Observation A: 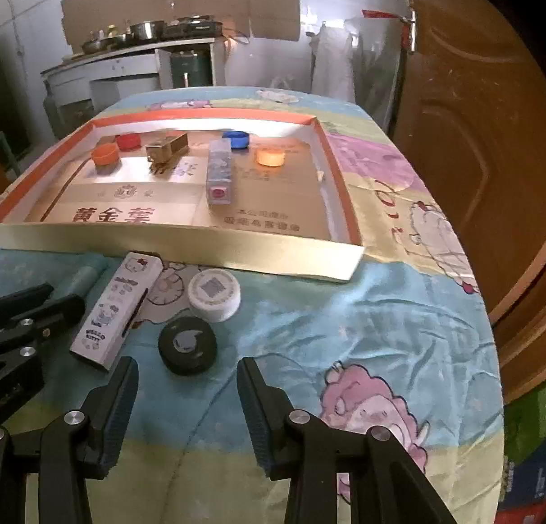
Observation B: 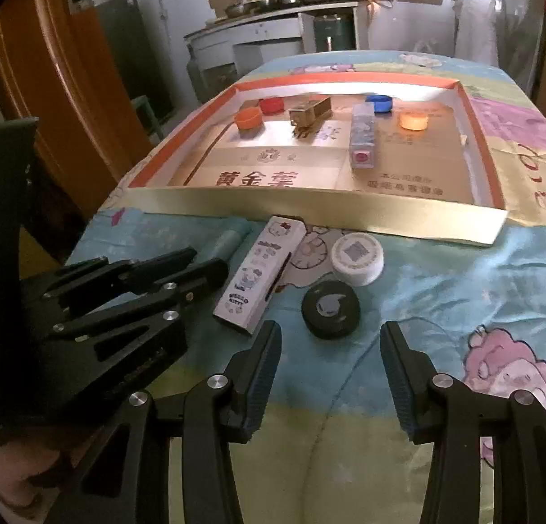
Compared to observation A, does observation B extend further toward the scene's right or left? left
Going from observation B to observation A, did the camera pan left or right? right
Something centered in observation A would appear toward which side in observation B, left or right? right
